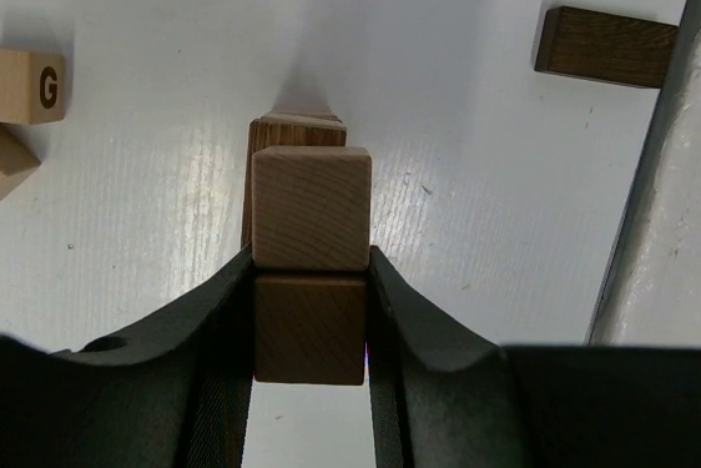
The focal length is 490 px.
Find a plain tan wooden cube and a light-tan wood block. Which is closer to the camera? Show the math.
Plain tan wooden cube: at (307, 316), depth ≈ 12.4 cm
Light-tan wood block: at (3, 85), depth ≈ 19.5 cm
Compare the depths: 12.4 < 19.5
Closer to the camera: plain tan wooden cube
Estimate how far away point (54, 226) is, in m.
0.237
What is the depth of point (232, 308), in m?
0.101
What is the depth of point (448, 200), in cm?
25.0
